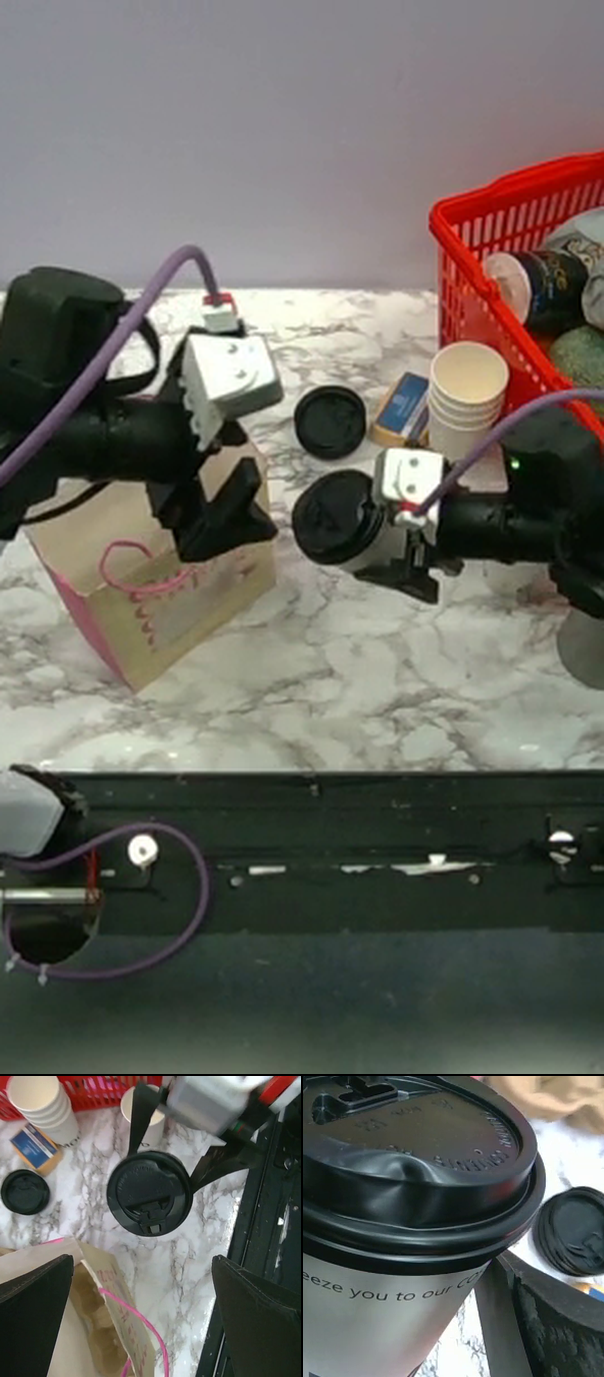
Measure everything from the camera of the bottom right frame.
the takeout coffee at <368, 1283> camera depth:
0.087 meters.
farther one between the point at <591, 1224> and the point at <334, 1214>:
The point at <591, 1224>.
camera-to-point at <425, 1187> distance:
0.078 meters.
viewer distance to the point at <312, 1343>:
0.114 meters.
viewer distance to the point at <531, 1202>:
0.101 meters.
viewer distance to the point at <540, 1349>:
0.090 meters.
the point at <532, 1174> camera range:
0.109 meters.
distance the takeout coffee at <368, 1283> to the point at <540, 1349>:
0.039 meters.
